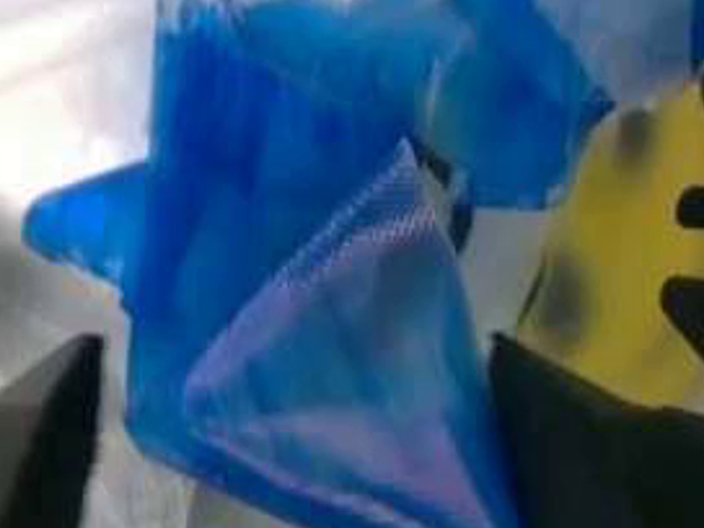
The point at [1, 314] is how far from the camera? Answer in cm. Answer in JSON.
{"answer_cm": 18}
The point at [397, 322] is how far from the camera? Answer in cm. Answer in JSON.
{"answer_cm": 13}
The point at [14, 141] is how far from the camera? Answer in cm. Answer in JSON.
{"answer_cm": 18}
The point at [456, 498] is how far from the camera? Answer in cm. Answer in JSON.
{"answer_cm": 12}
The point at [242, 280] is how far from the camera? Answer in cm. Answer in JSON.
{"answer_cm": 12}
The point at [392, 239] is how far from the camera? Answer in cm. Answer in JSON.
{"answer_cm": 13}
Estimate depth: the point at [16, 327]. Answer in cm. Answer in JSON.
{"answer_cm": 18}
What's the length of the vector from the point at [14, 141] to the point at [242, 280]? Answer in cm. Answer in JSON.
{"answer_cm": 9}
